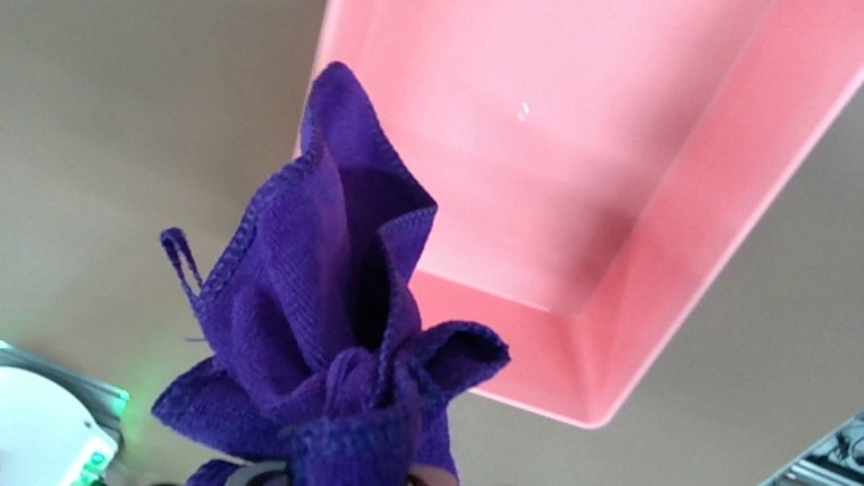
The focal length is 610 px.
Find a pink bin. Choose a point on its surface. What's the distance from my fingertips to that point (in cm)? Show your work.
Where the fingertips would meet: at (356, 440), depth ≈ 16.4 cm
Pink bin: at (605, 34), depth ≈ 37.8 cm
Ahead = object depth − fingertip depth = 37.8 − 16.4 = 21.4 cm
Right of the fingertips ≈ 14.0 cm
Down from the fingertips ≈ -17.4 cm
Total distance = √(ahead² + right² + down²) = √(21.4² + 14.0² + (-17.4)²) = 30.9 cm
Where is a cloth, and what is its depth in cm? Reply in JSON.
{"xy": [323, 377], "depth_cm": 14.2}
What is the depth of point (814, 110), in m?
0.30
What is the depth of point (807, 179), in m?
0.41
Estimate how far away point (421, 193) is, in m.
0.19
